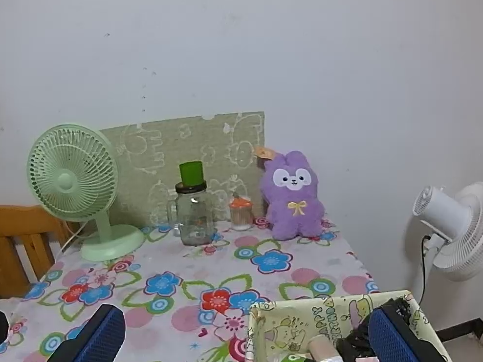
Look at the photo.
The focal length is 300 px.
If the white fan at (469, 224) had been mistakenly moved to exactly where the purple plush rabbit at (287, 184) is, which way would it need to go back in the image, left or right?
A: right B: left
A
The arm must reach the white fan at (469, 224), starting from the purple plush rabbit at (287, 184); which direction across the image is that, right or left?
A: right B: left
A
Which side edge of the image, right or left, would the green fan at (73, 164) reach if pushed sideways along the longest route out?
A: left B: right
B
